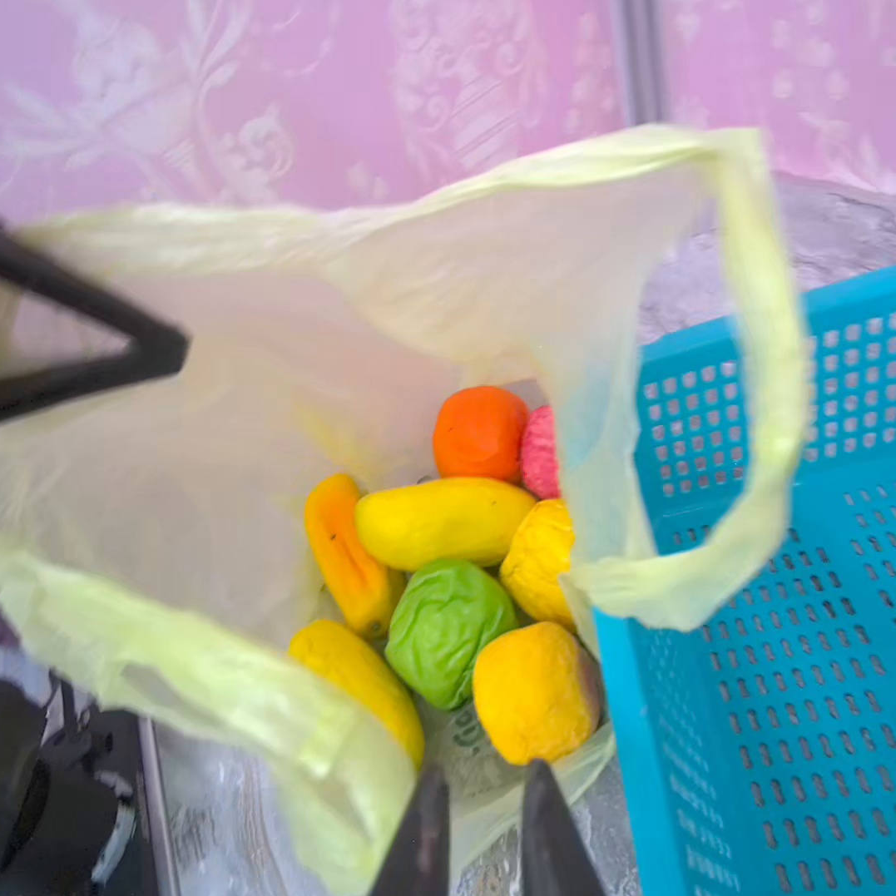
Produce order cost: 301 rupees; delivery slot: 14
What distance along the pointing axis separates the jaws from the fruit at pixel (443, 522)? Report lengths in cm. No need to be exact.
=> 24 centimetres
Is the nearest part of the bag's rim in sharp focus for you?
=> No, it's somewhat blurry.
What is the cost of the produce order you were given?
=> 301 rupees
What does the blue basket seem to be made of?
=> It seems to be made of plastic.
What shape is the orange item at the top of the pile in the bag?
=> It is roughly round, like a ball.
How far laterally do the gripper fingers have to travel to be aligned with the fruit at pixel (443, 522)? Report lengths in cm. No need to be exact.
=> left by 2 centimetres
